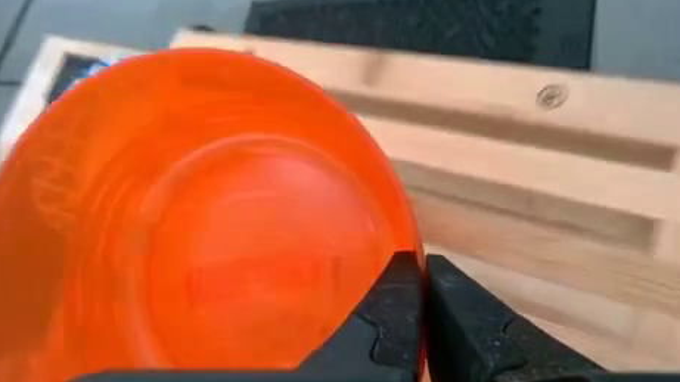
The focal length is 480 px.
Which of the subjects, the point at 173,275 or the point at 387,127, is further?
the point at 387,127

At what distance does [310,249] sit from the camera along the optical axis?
13.4 cm

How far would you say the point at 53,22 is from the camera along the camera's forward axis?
2196 mm

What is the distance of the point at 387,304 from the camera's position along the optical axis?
0.256 ft

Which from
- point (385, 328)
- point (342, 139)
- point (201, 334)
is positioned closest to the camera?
point (385, 328)

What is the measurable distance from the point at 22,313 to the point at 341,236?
0.087 metres

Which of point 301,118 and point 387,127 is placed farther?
point 387,127

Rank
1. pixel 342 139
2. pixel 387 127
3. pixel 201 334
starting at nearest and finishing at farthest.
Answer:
pixel 342 139
pixel 201 334
pixel 387 127

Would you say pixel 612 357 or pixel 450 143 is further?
pixel 450 143

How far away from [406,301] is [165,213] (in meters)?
0.093

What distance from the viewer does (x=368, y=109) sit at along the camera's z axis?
0.210 metres

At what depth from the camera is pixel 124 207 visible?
5.74 inches

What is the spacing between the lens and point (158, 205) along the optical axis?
14.7cm

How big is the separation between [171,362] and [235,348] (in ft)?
0.067

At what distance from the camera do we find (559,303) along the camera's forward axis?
13.6 cm

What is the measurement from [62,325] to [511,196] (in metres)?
0.137

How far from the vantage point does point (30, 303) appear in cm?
13.5

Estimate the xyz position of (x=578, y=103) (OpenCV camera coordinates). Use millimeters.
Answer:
(77, -28, 148)

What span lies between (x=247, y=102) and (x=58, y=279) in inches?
2.91

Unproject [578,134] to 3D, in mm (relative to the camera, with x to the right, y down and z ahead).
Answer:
(76, -18, 147)

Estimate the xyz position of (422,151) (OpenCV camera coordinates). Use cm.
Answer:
(3.0, -1.4, 17.0)

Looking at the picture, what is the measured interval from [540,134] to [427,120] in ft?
0.153

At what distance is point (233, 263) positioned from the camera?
141mm
